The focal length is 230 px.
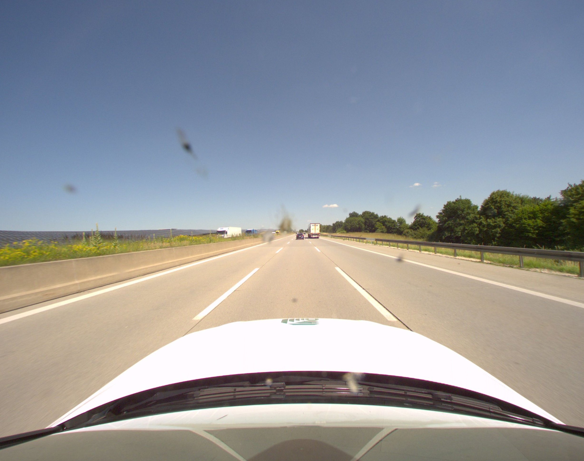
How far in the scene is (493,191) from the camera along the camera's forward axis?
151 ft

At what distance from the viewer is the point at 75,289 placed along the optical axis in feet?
20.7

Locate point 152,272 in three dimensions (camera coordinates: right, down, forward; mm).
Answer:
(-5714, 1711, 9522)

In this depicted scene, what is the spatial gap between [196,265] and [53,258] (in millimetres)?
5649

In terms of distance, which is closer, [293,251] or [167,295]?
[167,295]

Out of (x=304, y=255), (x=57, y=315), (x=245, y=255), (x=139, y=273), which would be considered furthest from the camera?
(x=245, y=255)

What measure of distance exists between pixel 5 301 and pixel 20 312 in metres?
0.37

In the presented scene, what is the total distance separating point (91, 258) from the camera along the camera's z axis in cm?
718

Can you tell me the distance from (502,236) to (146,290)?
57615 millimetres

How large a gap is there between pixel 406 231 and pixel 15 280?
8097cm

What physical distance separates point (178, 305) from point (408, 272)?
7.56m

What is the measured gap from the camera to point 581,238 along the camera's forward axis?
2350 cm

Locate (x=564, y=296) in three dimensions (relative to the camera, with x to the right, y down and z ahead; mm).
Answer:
(6087, 1466, 5009)

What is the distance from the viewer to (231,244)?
20929mm

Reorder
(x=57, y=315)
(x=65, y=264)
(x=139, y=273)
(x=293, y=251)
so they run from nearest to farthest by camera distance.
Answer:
(x=57, y=315) → (x=65, y=264) → (x=139, y=273) → (x=293, y=251)

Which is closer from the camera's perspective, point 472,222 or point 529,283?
point 529,283

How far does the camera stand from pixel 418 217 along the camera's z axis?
74.7m

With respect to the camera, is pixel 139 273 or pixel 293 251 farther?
pixel 293 251

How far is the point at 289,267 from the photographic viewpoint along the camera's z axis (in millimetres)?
10424

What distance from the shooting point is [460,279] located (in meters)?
7.10

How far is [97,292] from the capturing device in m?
6.48

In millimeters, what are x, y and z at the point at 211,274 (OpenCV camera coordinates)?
(-3117, 1697, 9026)

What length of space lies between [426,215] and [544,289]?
7620 centimetres
